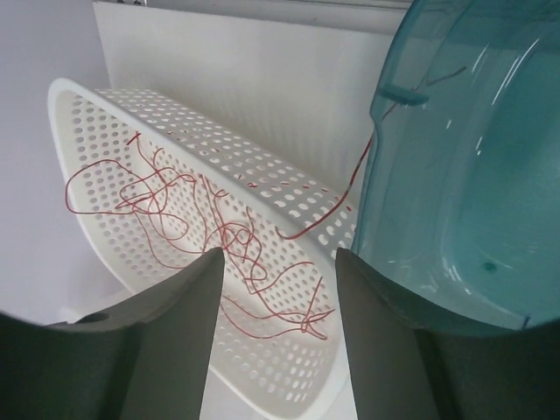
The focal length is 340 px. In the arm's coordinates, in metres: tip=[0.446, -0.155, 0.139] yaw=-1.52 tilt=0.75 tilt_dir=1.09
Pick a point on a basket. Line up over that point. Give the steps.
Basket: at (166, 185)
Going straight down, the gripper lands at: (389, 170)
Gap right in the picture ≈ -0.261 m
Gap up in the picture ≈ -0.084 m
Picture right, in the arm's axes = (cos(yaw), sin(yaw)) = (cos(-1.52), sin(-1.52)) = (0.051, -0.999)
Picture up, in the arm's axes = (-sin(yaw), cos(yaw)) = (0.999, 0.051)
Move = gap right * picture right + gap up * picture up = -0.261 * (0.051, -0.999) + (-0.084) * (0.999, 0.051) = (-0.097, 0.256) m
Goal = tip + move = (0.446, -0.155) + (-0.097, 0.256) = (0.349, 0.101) m
Distance to move = sqrt((-0.097)^2 + 0.256^2) = 0.274 m
Lined up already (within 0.02 m)? 0.274 >= 0.02, so no
